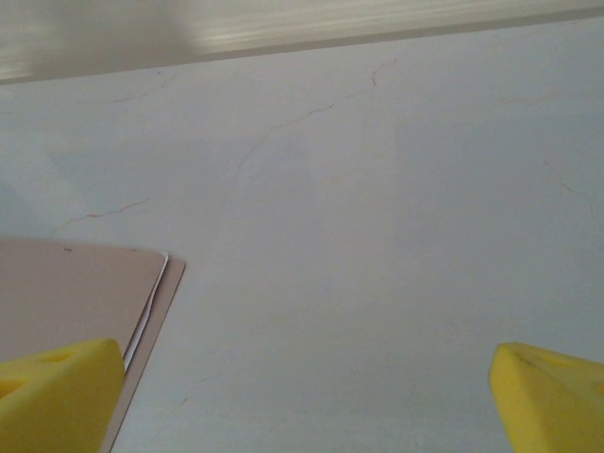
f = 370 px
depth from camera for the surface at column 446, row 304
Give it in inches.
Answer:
Around 7.2 inches.
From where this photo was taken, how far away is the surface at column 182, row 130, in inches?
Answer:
12.9 inches from the camera.
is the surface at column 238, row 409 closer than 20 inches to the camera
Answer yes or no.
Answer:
Yes.
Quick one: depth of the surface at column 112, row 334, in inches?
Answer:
It's roughly 7.9 inches from the lens.
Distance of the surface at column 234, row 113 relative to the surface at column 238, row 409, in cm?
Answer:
25.2 centimetres
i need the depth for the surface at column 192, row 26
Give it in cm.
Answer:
It's roughly 40.4 centimetres from the lens.
